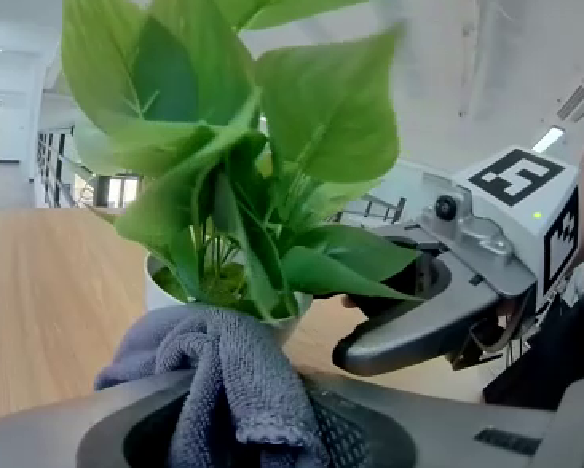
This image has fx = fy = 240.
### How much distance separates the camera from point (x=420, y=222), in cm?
21.0 centimetres.

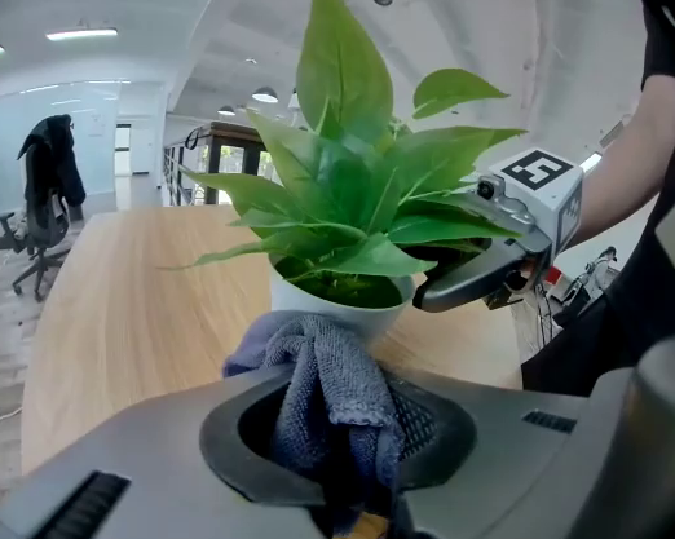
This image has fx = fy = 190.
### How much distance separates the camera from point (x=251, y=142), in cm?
62.0 centimetres.

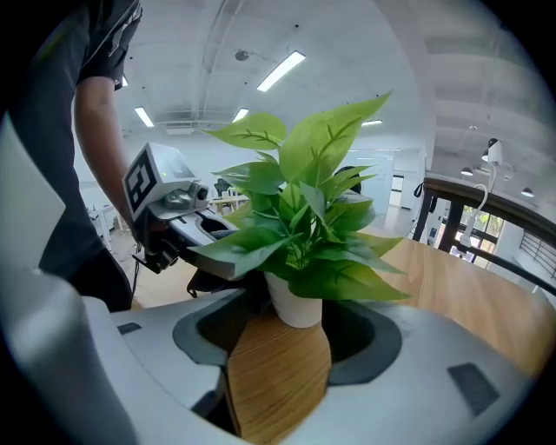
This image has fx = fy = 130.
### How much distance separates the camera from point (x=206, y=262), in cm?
12.9 centimetres.

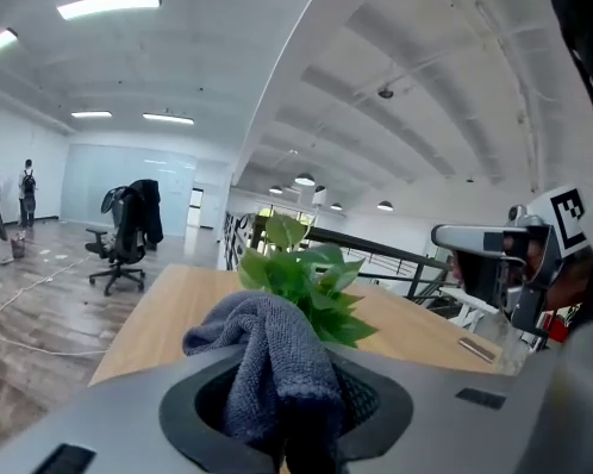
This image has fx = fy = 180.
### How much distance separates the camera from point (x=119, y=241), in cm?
122.6 centimetres.

